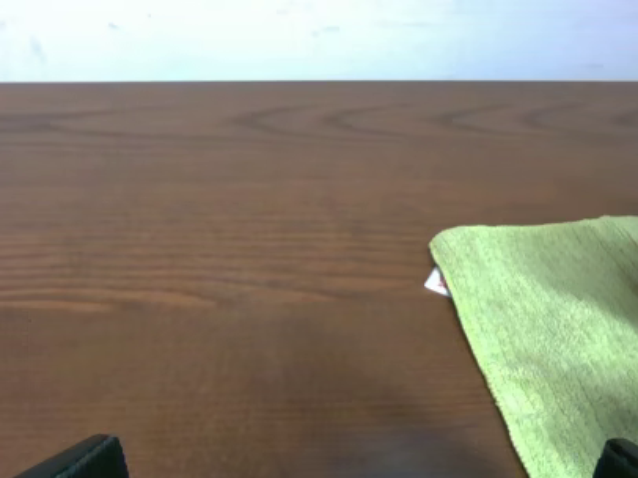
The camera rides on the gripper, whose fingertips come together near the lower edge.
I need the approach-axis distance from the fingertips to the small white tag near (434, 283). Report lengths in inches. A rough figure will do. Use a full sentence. Counting only the direction the gripper points, the small white tag near (434, 283) is ahead of the jaw tips by 9 inches.
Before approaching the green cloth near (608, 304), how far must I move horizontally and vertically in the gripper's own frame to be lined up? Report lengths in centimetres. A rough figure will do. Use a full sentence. To center the green cloth near (608, 304) on the tool axis, the gripper moves 17 centimetres right and 9 centimetres down.
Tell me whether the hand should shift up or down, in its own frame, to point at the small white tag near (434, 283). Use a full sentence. For pointing at the small white tag near (434, 283), the required vertical shift in the gripper frame is down.
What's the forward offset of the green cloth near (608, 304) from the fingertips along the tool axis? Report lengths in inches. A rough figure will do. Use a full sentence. The green cloth near (608, 304) lies ahead of the gripper tips, along the gripper axis, by 9 inches.
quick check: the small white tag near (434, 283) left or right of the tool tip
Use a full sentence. Relative to my fingers, the small white tag near (434, 283) is on my right.
